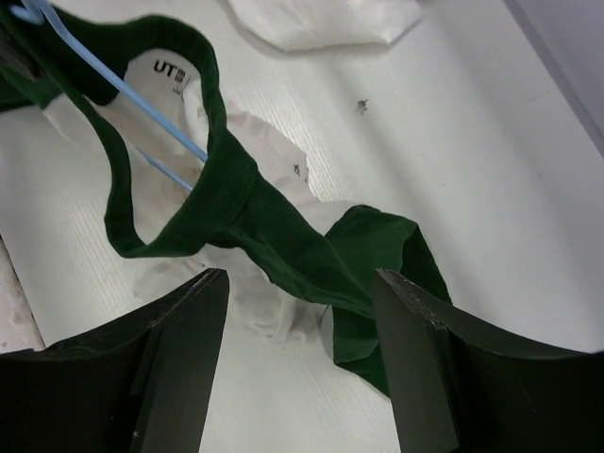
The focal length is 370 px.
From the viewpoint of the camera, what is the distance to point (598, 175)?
0.474 m

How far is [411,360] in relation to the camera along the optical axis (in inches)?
3.86

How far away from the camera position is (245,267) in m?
0.406

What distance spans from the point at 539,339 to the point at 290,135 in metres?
0.379

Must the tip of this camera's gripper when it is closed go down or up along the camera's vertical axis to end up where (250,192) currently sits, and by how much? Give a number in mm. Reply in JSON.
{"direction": "up", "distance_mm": 37}

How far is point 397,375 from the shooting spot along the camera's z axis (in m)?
0.113

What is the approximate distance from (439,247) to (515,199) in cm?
12.0

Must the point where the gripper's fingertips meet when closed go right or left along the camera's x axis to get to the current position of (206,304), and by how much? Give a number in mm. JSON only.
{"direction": "left", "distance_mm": 30}

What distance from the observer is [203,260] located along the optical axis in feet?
1.319

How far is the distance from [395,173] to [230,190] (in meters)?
0.309

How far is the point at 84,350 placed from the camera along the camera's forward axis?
0.218 feet

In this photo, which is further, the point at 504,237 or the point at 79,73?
the point at 504,237

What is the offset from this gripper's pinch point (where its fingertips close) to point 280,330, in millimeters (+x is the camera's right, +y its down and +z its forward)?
(-20, 94, 256)

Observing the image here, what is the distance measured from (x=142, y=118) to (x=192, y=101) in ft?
0.106

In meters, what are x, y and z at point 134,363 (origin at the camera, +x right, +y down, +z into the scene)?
(-0.031, 0.026, 0.069)

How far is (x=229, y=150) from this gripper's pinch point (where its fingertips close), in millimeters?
74

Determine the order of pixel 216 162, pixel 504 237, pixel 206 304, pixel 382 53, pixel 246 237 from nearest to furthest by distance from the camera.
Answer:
1. pixel 206 304
2. pixel 216 162
3. pixel 246 237
4. pixel 504 237
5. pixel 382 53

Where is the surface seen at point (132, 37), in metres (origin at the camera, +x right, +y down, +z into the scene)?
(-0.089, -0.100, 0.197)

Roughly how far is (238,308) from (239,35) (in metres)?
0.337

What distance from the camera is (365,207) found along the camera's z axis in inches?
16.75

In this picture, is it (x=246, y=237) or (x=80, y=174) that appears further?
(x=80, y=174)

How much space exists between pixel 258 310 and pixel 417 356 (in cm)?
32.9

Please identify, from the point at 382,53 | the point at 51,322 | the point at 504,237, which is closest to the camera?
the point at 51,322

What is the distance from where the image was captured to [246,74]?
460 millimetres

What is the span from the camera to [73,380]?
51mm

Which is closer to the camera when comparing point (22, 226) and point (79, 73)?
point (79, 73)

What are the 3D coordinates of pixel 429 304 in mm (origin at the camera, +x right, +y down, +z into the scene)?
(35, 21, 99)
